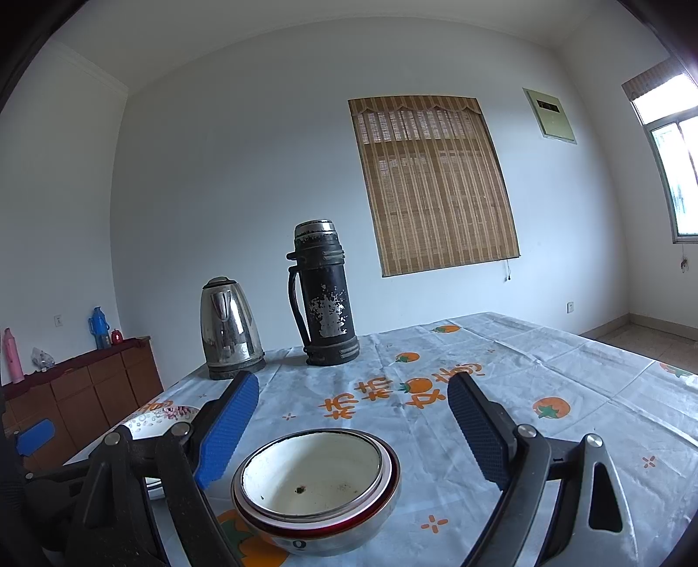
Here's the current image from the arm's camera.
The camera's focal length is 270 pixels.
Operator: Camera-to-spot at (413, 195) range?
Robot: The camera is 1.86 m from the spot at (413, 195).
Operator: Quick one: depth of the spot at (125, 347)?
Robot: Its depth is about 1.61 m.
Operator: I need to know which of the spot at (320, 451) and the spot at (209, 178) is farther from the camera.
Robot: The spot at (209, 178), by depth.
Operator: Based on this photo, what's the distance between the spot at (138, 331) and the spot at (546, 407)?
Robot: Best guess: 2.82 m.
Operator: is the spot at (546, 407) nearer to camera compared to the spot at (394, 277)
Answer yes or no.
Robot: yes
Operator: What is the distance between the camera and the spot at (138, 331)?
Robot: That's 1.93 m.
